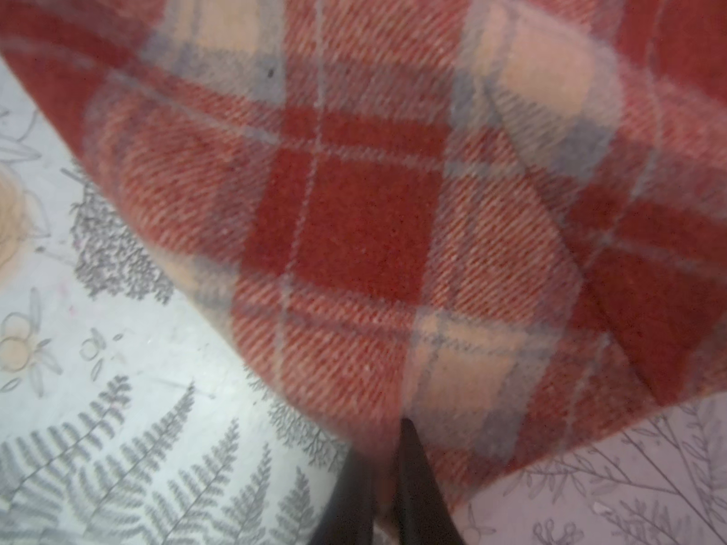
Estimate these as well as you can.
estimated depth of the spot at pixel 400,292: 94 mm
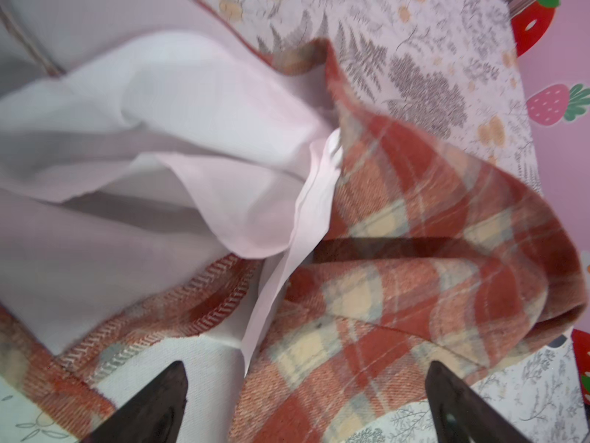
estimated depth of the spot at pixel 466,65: 352 mm
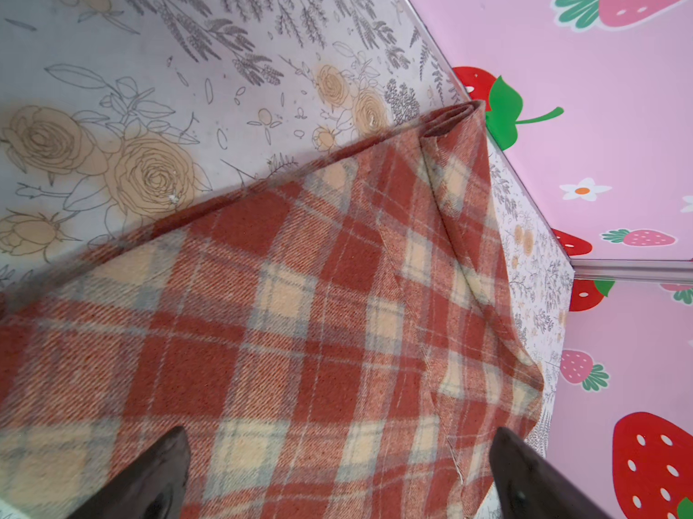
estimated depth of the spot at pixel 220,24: 181 mm
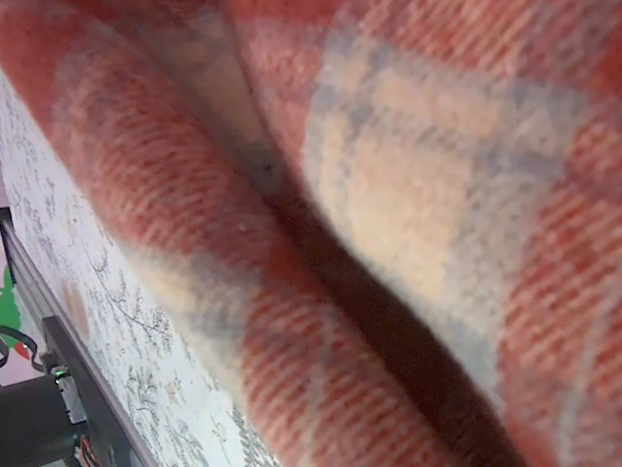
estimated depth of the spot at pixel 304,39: 84 mm
